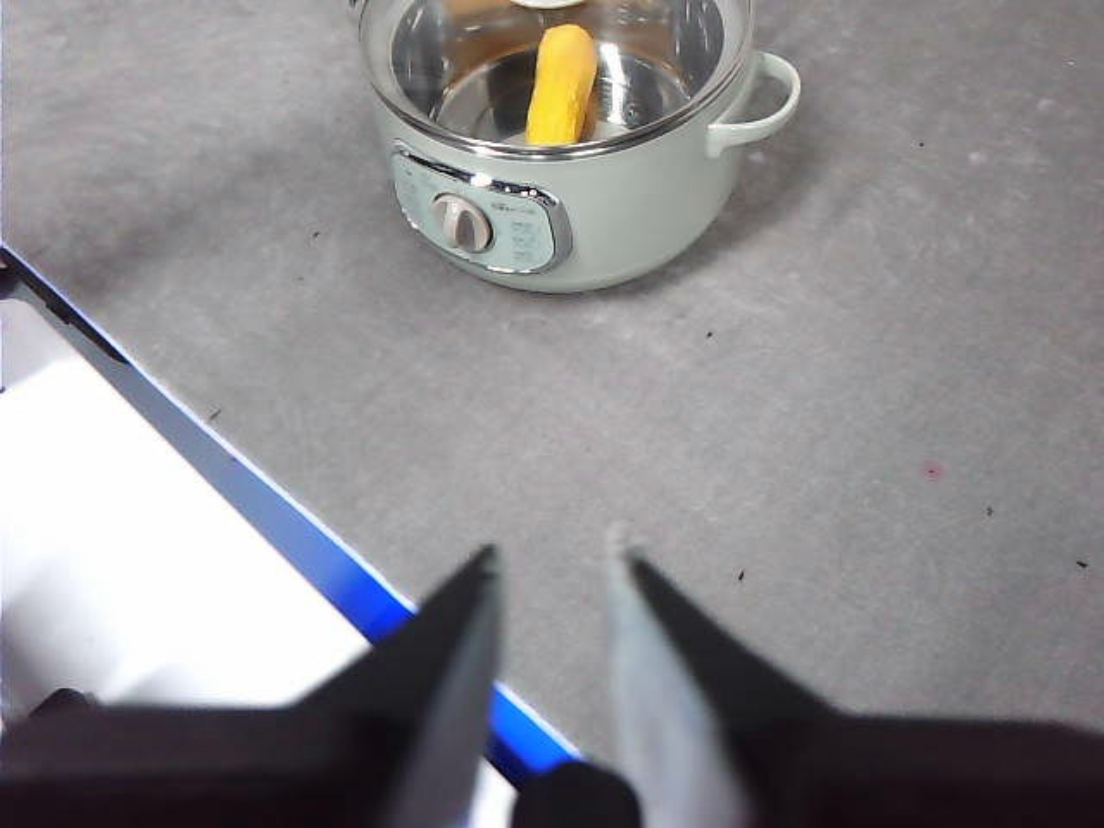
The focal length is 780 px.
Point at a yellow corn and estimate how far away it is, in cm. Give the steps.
Position in the image: (564, 56)
Endpoints: (535, 81), (591, 90)
Apparent size = √((591 - 535)² + (90 - 81)²) = 57 px
Actual size ≈ 3.9 cm
Distance from the camera = focal length × actual size / apparent size = 780 × 3.9 / 57 = 53.4 cm
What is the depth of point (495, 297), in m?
0.541
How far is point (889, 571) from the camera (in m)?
0.434
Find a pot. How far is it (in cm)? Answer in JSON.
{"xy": [589, 214], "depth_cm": 46.1}
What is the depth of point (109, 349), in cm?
53.7
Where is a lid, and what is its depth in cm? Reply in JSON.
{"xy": [451, 61], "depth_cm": 55.7}
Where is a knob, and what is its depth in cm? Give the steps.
Position in the image: (466, 228)
Endpoints: (449, 194), (477, 251)
Apparent size = √((477 - 449)² + (251 - 194)²) = 64 px
Actual size ≈ 3.9 cm
Distance from the camera = focal length × actual size / apparent size = 780 × 3.9 / 64 = 47.5 cm
